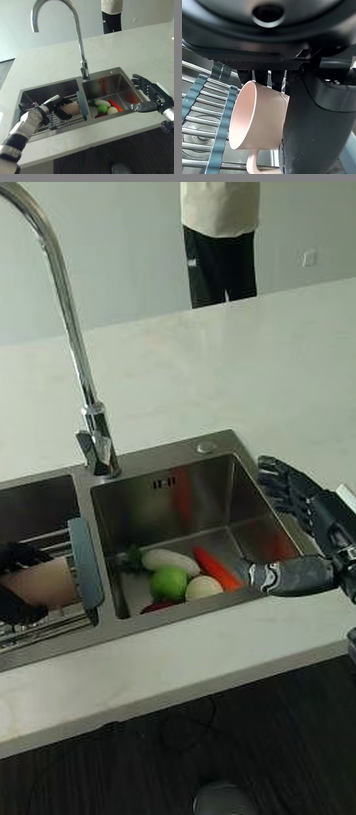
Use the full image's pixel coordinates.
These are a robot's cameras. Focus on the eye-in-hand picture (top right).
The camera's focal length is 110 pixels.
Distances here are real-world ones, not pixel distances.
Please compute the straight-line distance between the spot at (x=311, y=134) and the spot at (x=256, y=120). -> Looks like 5.0 cm.
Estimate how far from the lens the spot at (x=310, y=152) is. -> Roughly 6.4 cm from the viewpoint.
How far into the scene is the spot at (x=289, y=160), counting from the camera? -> Somewhere near 7.6 cm.
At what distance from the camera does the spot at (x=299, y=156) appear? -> Approximately 6.9 cm.
